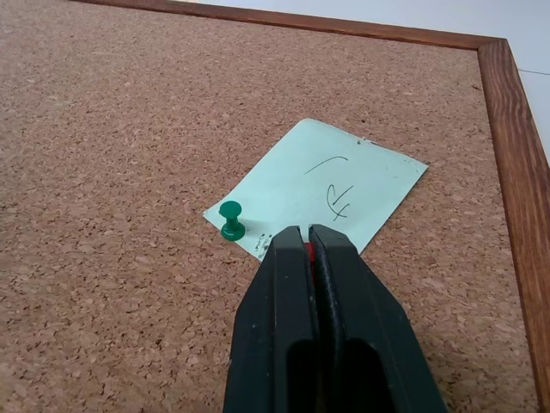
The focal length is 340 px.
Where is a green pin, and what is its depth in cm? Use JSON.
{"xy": [229, 219], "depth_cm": 10.4}
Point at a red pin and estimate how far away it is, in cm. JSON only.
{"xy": [308, 249], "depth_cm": 9.0}
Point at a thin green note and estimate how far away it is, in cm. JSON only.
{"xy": [323, 191], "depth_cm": 12.1}
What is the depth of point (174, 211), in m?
0.117
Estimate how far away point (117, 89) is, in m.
0.171
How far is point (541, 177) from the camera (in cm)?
12.4
